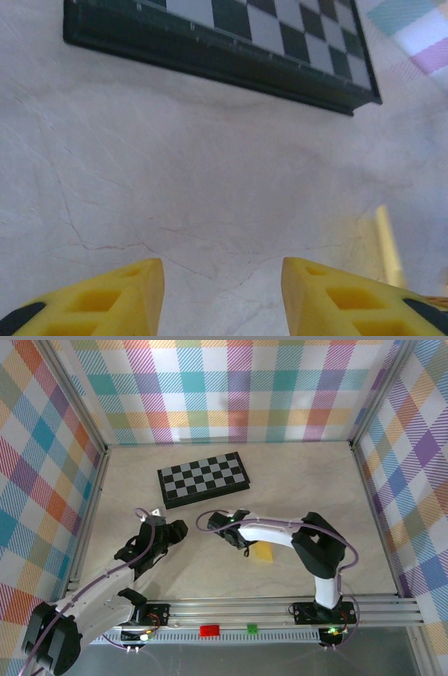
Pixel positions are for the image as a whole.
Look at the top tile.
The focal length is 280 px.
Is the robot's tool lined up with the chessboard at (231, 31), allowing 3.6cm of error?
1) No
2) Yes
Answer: 1
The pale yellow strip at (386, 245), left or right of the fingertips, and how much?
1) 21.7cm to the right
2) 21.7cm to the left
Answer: 1
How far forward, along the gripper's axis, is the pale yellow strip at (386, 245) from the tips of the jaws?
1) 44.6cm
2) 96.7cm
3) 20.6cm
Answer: 3
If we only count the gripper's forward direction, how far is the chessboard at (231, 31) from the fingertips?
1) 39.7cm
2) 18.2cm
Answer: 2
